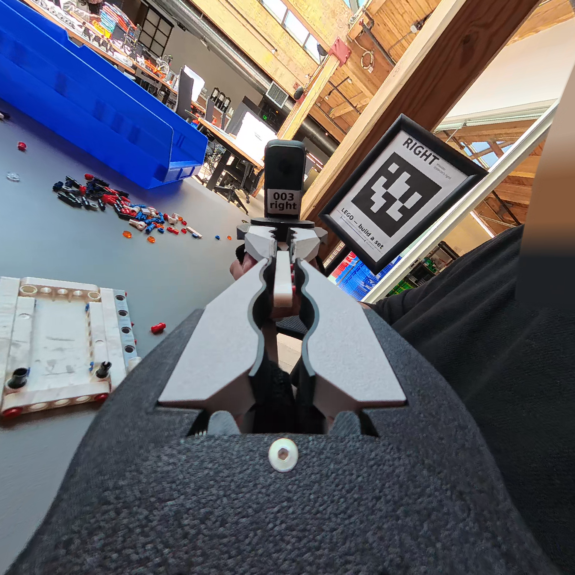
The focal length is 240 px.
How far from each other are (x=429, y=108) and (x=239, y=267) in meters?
0.773

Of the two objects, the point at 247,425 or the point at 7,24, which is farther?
the point at 7,24

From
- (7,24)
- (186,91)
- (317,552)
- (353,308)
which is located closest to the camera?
(317,552)

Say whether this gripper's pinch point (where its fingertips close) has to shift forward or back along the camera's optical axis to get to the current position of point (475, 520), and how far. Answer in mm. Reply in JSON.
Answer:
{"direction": "back", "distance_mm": 111}

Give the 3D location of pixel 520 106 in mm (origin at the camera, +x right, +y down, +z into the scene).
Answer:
(1957, -1518, 2023)

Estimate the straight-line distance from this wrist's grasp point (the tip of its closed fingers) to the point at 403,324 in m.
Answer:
0.259

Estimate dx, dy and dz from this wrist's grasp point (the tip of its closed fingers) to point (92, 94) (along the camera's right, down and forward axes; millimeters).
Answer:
(-250, -234, 158)

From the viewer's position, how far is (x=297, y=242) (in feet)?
0.575

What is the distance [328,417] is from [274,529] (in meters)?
0.038

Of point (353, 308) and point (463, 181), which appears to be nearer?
point (353, 308)

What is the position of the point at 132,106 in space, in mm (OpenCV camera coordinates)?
(-205, -238, 318)

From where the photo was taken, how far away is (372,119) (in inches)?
27.48

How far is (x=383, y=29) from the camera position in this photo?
140.99 inches

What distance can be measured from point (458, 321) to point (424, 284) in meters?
0.133

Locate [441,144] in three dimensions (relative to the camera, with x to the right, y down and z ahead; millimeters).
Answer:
(347, -323, 544)

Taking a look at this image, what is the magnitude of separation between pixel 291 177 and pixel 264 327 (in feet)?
0.571

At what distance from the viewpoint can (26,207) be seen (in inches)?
8.09

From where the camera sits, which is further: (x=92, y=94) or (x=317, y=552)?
(x=92, y=94)

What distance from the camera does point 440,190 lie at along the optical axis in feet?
1.808

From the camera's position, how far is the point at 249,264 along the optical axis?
25.1 cm

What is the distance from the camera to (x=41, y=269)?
0.171 meters

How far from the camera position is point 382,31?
142.61 inches

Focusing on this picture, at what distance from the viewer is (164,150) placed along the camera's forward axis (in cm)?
34.6

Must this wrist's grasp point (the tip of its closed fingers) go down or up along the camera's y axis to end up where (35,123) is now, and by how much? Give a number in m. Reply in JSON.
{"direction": "up", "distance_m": 0.205}

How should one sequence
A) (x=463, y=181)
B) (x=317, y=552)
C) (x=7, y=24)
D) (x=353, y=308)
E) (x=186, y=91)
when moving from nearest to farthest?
(x=317, y=552) → (x=353, y=308) → (x=7, y=24) → (x=463, y=181) → (x=186, y=91)

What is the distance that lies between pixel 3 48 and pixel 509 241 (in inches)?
25.57

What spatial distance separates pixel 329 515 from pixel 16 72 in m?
0.530
